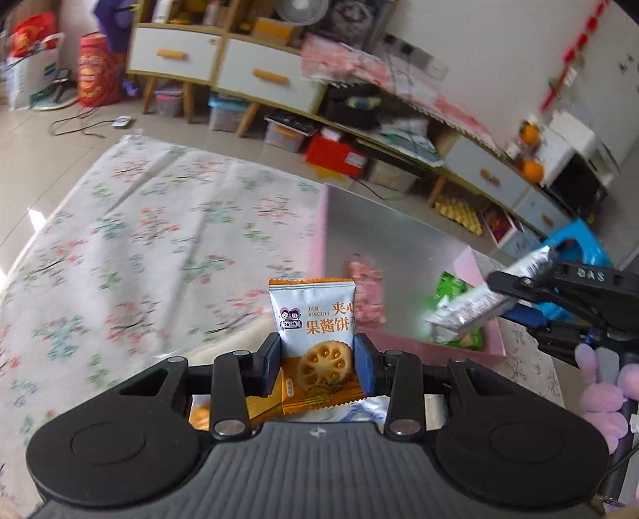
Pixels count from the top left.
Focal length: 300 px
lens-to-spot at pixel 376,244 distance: 39 centimetres
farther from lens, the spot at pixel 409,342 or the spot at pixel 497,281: the spot at pixel 409,342
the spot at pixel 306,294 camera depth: 14 centimetres
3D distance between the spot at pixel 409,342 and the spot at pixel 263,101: 99 centimetres
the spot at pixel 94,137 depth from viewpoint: 78 centimetres
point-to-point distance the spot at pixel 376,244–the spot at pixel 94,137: 107 centimetres
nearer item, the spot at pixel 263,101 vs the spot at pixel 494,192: the spot at pixel 263,101
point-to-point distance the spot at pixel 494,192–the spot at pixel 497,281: 119 centimetres
